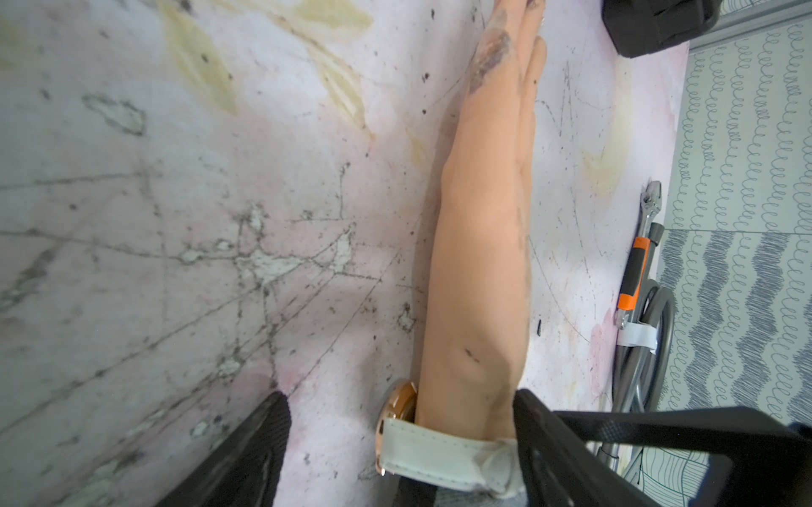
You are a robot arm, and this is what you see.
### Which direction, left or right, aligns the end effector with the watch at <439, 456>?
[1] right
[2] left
[1]

